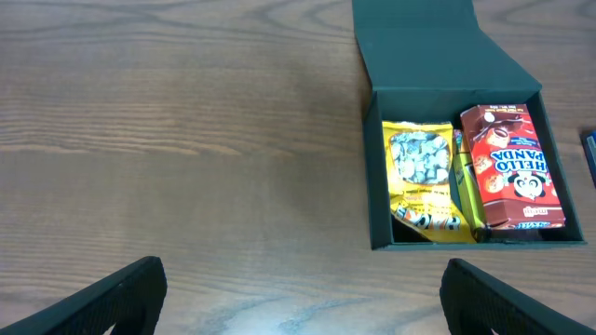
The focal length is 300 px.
1. What's the left-right separation from the fingertips to the red biscuit carton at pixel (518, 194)? Reply in plain English.
For the red biscuit carton: 0.227 metres right.
2. how far till the fingertips are even with the red biscuit carton
Reply in plain English.
It's 0.199 metres.
3. Estimate the left/right move needed to align the gripper with the yellow candy bag at pixel (419, 143). Reply in plain English.
Something like 0.150 metres right.
4. Still short of the yellow candy bag at pixel (419, 143) after the jaws advance 0.1 metres straight ahead?
Yes
